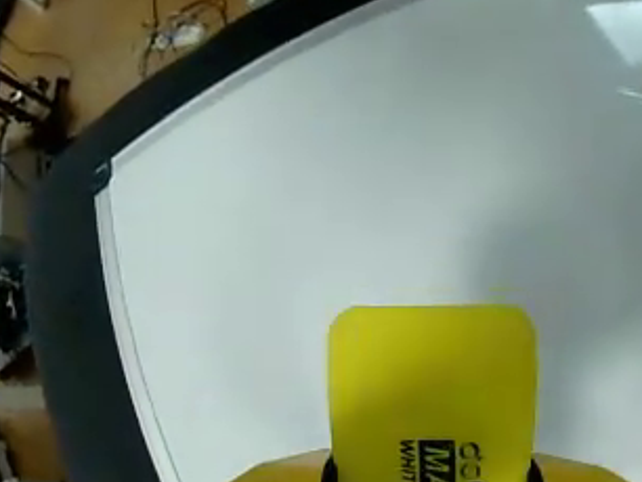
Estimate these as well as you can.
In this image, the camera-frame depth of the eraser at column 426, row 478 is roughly 0.083 m.
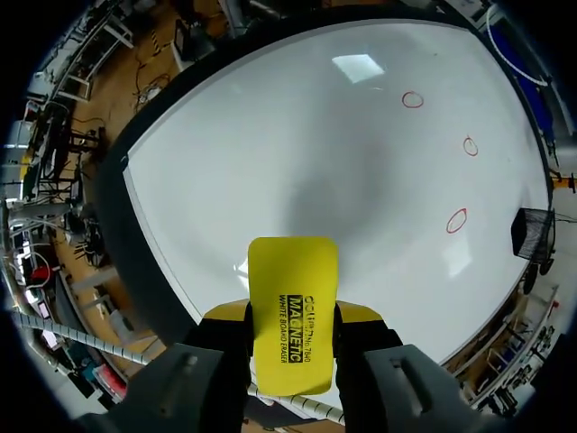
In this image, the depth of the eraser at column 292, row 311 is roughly 0.088 m.
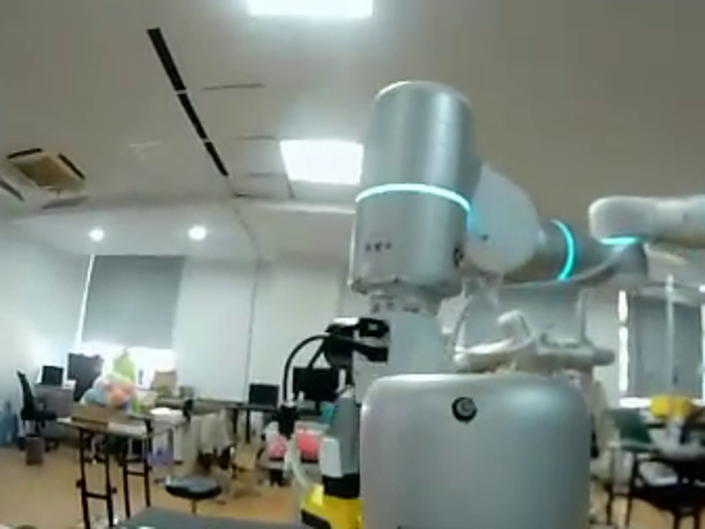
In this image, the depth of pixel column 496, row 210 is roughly 0.410 m.
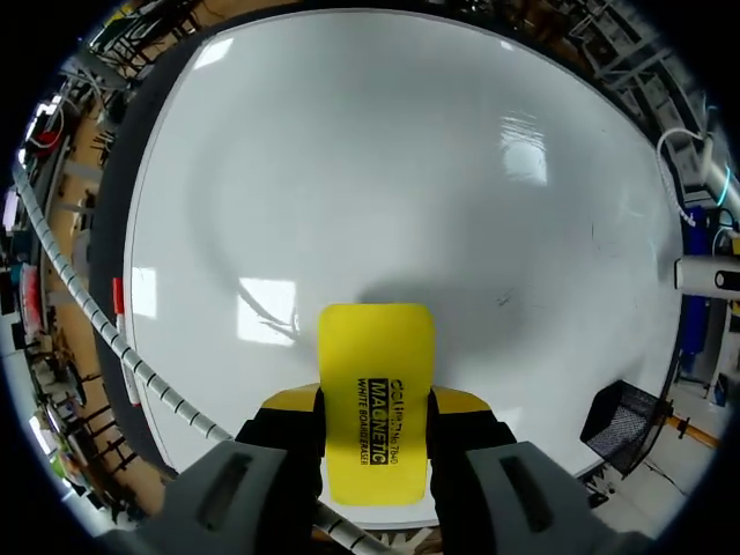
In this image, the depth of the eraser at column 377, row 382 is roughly 0.094 m.
